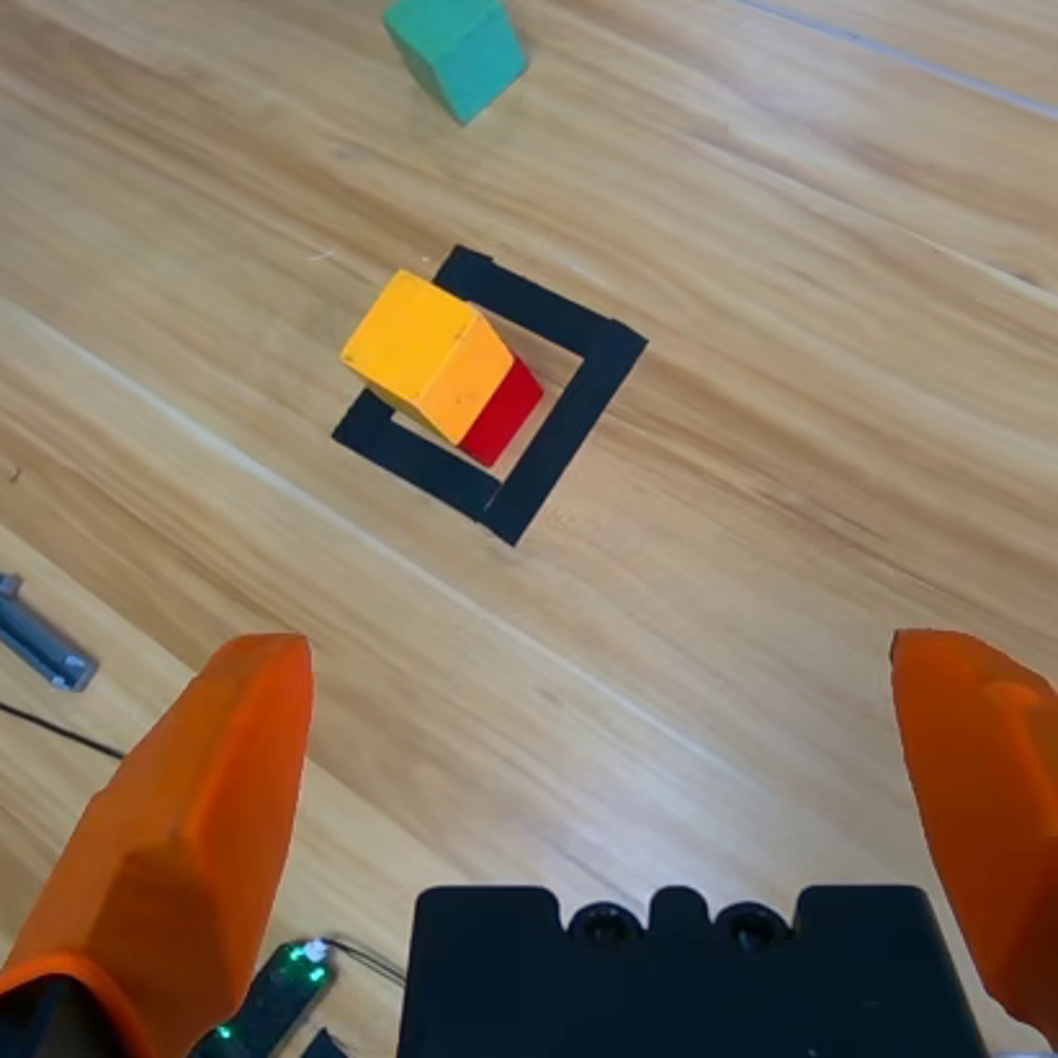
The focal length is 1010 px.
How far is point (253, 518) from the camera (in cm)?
44.7
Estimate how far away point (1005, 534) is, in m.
0.368
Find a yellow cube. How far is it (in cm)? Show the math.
Pixel: (423, 346)
Edges: (368, 311), (489, 395)
Span in the image = sqrt((489 - 368)^2 + (395 - 311)^2) = 147 px
Physical span: about 5.2 cm
Depth = focal length * physical span / span in the image = 1010 * 5.2 / 147 = 35.7 cm
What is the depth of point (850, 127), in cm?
41.2
